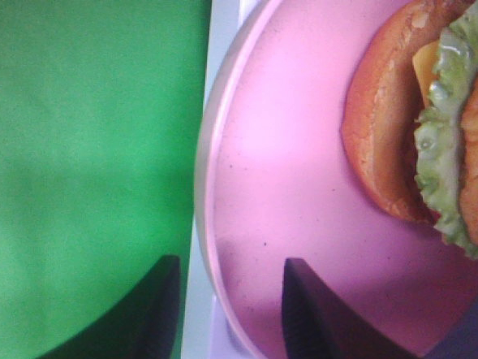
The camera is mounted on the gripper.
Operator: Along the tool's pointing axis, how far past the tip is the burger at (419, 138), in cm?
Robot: Approx. 4.9 cm.
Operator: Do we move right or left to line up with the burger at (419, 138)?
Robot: Right.
